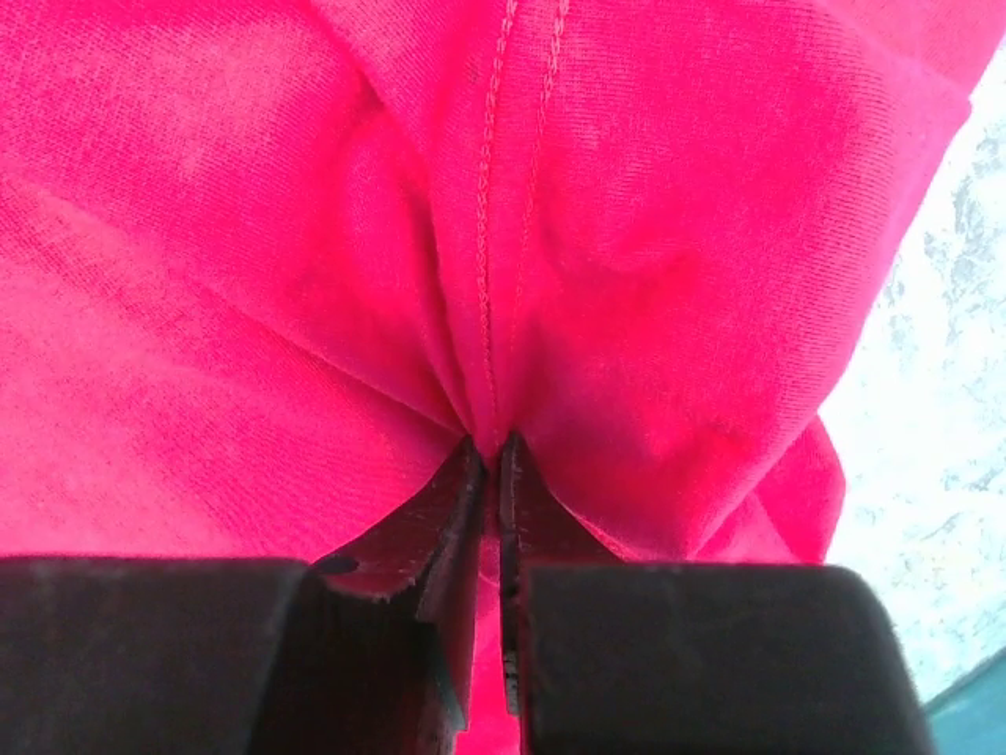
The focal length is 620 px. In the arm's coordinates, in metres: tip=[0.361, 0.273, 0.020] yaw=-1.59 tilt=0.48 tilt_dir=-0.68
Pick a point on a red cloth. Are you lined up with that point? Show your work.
Red cloth: pixel (319, 239)
Where the gripper would land: (493, 450)
Error right in the picture: about -0.033 m
Error up in the picture: about 0.055 m
Picture right, in the arm's axes = (cos(yaw), sin(yaw)) = (cos(-1.59), sin(-1.59)) = (-0.019, -1.000)
Picture up, in the arm's axes = (-sin(yaw), cos(yaw)) = (1.000, -0.019)
Move = error right * picture right + error up * picture up = -0.033 * (-0.019, -1.000) + 0.055 * (1.000, -0.019) = (0.056, 0.032) m
Goal = tip + move = (0.361, 0.273) + (0.056, 0.032) = (0.417, 0.305) m
Distance to move = sqrt(0.056^2 + 0.032^2) = 0.064 m
Lined up (within 0.02 m)? 0.064 >= 0.02, so no
